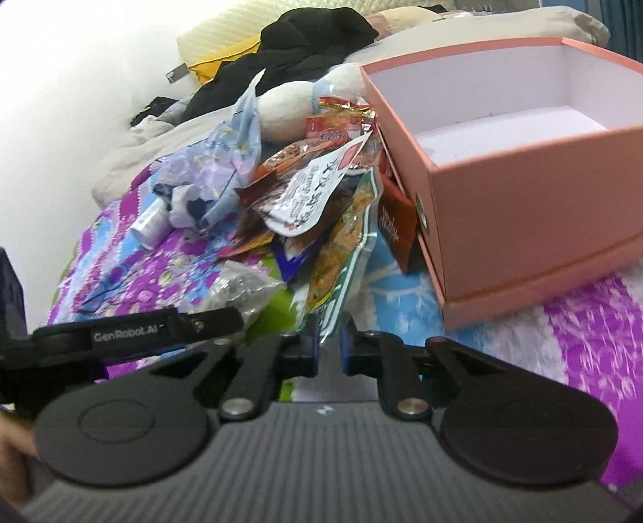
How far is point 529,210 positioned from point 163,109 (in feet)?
6.995

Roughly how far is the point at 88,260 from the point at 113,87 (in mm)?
1676

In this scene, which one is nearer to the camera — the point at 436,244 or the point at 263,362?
the point at 263,362

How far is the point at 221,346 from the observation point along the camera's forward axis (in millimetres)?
84

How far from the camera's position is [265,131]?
0.438m

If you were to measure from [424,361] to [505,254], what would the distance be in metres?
0.086

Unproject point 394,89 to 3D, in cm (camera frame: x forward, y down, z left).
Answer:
(34.6, -20.9, -9.0)

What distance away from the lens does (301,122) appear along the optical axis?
43.2cm

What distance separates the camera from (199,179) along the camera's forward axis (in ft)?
1.373

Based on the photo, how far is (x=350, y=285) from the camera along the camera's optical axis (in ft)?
0.486

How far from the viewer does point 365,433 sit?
0.048m

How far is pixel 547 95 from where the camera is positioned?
31.7 centimetres

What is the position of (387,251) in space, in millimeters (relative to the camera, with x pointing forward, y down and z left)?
(255, 2, -53)

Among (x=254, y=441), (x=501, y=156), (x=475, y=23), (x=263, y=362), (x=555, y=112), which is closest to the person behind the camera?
(x=254, y=441)

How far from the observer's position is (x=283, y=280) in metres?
0.272

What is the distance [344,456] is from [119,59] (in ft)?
8.190

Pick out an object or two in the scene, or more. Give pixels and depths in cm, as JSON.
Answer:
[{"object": "open pink box", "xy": [523, 177], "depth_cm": 10.4}]

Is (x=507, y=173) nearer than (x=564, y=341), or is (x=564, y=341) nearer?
(x=507, y=173)
